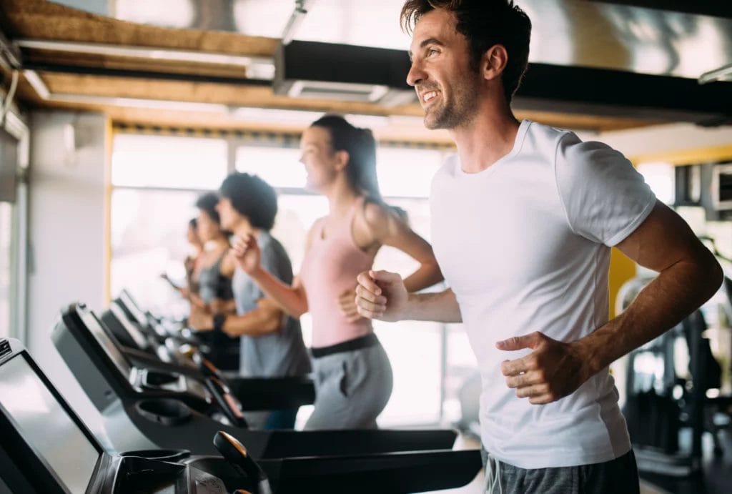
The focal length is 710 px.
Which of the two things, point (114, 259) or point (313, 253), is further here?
point (114, 259)

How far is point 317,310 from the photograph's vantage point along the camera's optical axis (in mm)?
2396

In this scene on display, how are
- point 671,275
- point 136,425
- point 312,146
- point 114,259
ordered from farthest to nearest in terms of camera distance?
1. point 114,259
2. point 312,146
3. point 136,425
4. point 671,275

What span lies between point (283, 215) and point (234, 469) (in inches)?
215

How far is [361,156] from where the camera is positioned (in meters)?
2.50

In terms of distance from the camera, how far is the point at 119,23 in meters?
3.51

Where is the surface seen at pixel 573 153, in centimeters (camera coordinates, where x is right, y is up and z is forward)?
(37, 17, 126)

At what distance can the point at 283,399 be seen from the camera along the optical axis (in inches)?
124

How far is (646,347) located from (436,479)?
11.9ft

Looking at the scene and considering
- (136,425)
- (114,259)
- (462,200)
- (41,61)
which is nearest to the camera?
(462,200)

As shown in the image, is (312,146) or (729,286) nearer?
(312,146)

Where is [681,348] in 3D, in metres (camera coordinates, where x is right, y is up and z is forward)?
(2.66, -0.86, 5.98)

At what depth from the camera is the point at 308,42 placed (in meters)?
3.14

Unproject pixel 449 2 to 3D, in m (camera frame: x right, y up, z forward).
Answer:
(0.17, 0.51, 1.47)

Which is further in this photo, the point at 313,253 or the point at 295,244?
the point at 295,244

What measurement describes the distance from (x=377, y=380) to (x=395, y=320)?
0.76m

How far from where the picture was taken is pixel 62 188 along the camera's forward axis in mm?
6082

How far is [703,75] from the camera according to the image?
3.07m

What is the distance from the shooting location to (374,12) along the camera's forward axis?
2.44 metres

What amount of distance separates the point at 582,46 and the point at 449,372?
16.2 feet

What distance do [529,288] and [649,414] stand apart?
13.8 ft

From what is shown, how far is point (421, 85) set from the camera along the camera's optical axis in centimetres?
150

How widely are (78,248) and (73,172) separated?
0.65 metres
